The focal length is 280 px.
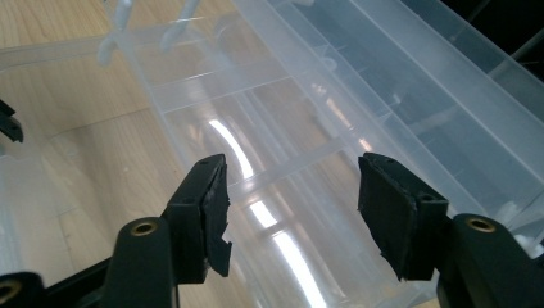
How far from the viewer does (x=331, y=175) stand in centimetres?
34.6

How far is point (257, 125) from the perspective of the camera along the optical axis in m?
0.36

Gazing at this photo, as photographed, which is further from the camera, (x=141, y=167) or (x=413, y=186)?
(x=141, y=167)

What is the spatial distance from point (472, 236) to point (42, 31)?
0.50 meters

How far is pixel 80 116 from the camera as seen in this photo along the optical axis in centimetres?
31.7

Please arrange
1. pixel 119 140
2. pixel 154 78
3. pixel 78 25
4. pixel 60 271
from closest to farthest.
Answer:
pixel 60 271, pixel 119 140, pixel 154 78, pixel 78 25

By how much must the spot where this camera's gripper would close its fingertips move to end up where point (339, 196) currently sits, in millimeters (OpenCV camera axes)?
(73, 42, 220)

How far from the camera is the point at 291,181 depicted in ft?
1.08

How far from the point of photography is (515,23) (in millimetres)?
1362

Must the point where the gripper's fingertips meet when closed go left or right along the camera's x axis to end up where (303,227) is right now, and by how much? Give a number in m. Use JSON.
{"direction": "right", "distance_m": 0.026}

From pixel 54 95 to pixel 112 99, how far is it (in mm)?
62

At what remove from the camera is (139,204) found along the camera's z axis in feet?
0.92

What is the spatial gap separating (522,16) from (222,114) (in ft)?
5.61

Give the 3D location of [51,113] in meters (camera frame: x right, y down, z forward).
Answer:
(-0.247, -0.047, 0.311)

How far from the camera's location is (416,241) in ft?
0.24

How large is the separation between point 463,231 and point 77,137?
1.157ft

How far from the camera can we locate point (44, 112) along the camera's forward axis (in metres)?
0.31

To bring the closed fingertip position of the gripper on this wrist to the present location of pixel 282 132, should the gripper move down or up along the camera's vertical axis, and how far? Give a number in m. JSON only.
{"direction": "up", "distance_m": 0.037}

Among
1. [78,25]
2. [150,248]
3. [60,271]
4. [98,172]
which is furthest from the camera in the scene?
[78,25]

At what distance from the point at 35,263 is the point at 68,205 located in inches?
2.10

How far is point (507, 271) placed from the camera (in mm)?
54

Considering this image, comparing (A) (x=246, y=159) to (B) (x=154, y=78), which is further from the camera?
(B) (x=154, y=78)

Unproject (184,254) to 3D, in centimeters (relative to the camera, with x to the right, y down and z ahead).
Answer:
(-2.3, 2.6, 7.3)

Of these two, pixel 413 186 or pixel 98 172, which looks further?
pixel 98 172

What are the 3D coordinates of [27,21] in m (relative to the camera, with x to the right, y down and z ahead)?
(-0.328, -0.180, 0.373)

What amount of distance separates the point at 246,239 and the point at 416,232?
0.756ft

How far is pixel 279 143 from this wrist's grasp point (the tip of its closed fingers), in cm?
24.2
